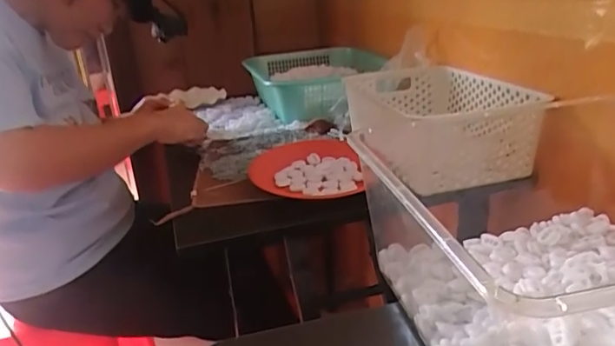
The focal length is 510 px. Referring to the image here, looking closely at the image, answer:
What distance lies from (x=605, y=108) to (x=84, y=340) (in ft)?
2.779

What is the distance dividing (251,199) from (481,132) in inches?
12.20

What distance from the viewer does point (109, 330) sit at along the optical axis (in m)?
0.880

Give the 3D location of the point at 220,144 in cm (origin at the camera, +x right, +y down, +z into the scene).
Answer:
(-15.5, -5.0, 89.5)

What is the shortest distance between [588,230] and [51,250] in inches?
30.83

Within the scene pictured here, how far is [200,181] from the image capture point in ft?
2.461

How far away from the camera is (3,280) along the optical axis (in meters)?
0.813

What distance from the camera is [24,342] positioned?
0.855 metres

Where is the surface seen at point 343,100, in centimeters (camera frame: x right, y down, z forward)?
(6.4, -12.9, 90.0)

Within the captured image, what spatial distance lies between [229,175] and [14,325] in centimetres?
46.5

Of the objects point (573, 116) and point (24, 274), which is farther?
point (24, 274)

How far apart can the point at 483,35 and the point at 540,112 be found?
270 millimetres

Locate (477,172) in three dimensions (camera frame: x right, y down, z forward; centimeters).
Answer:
(23.3, -0.1, 69.2)

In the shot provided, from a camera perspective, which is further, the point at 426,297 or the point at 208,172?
the point at 208,172

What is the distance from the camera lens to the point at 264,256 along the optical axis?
1509 mm

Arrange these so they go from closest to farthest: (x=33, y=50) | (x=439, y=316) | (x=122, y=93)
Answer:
(x=439, y=316), (x=33, y=50), (x=122, y=93)

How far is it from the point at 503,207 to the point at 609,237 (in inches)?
11.35

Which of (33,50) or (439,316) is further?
(33,50)

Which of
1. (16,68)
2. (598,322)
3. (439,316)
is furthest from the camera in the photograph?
(16,68)

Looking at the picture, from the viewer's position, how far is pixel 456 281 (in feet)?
1.501

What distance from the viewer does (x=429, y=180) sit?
69.0 cm

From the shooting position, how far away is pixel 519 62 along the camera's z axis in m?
0.956

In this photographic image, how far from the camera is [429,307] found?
1.387 feet
